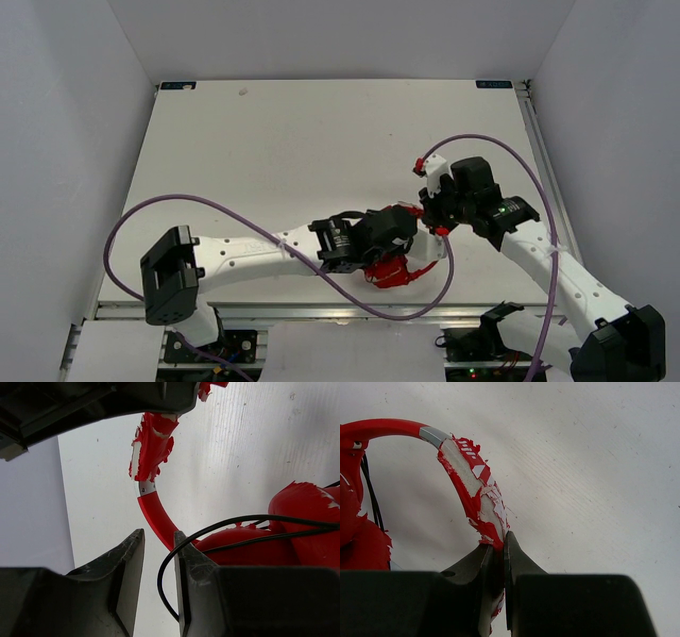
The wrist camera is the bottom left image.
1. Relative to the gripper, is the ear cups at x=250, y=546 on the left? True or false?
false
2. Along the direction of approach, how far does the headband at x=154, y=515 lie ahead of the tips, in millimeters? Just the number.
30
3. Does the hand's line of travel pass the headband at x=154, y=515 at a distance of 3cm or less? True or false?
true
